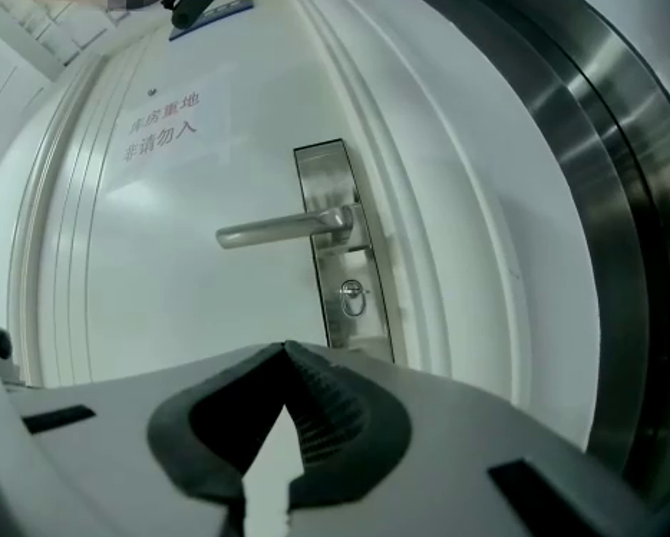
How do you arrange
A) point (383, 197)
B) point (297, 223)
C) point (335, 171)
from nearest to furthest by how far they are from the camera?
point (297, 223) → point (383, 197) → point (335, 171)

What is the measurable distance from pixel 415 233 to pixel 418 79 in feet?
0.685

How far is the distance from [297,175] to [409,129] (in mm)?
150

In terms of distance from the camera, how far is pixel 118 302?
0.240m

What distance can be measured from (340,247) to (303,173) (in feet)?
0.363

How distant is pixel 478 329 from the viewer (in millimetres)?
202

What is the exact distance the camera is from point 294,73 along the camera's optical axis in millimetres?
285

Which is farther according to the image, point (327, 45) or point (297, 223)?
point (327, 45)

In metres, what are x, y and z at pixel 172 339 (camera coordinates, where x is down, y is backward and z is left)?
(0.105, -0.239, 0.213)

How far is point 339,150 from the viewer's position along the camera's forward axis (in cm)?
26.2

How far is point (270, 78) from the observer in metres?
0.285

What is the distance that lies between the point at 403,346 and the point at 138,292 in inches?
14.44

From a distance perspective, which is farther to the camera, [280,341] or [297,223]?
[280,341]

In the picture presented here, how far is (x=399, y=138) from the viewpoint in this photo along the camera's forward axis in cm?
22.9

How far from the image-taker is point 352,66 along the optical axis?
24.8 cm

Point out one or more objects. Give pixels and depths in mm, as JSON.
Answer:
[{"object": "steel lock plate", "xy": [333, 185], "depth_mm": 256}, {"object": "red sign", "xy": [164, 121], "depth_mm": 276}, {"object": "silver lever handle", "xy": [283, 229], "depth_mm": 190}, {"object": "white door", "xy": [158, 262], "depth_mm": 249}]

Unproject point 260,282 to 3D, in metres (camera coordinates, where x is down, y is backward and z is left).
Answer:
(0.018, -0.250, 0.089)

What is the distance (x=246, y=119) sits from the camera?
0.902ft
